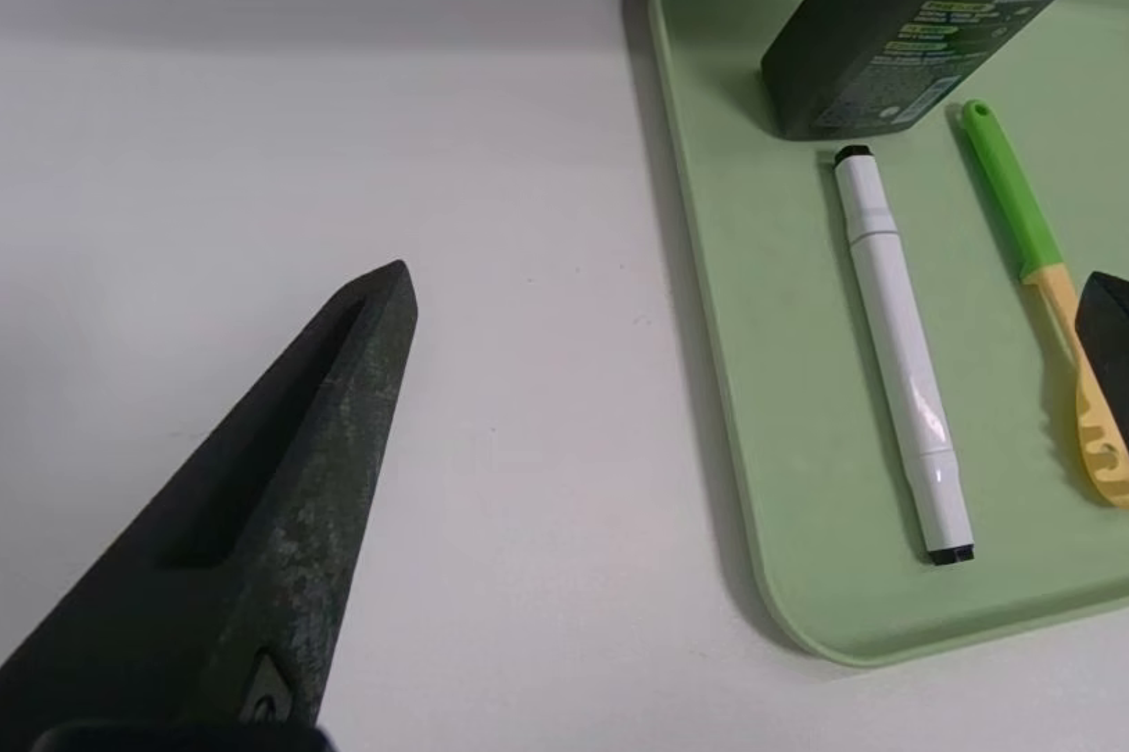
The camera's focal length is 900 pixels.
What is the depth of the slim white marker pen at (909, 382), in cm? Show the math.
True size ≈ 15.2 cm
Edges: (850, 146), (954, 561)
Size in pixels = √((954 − 850)² + (561 − 146)²) = 428 px
Depth = focal length × true size / size in pixels = 900 × 15.2 / 428 = 32.0 cm
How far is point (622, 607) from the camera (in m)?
0.265
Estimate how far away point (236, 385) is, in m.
0.250
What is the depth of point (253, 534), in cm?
7.6
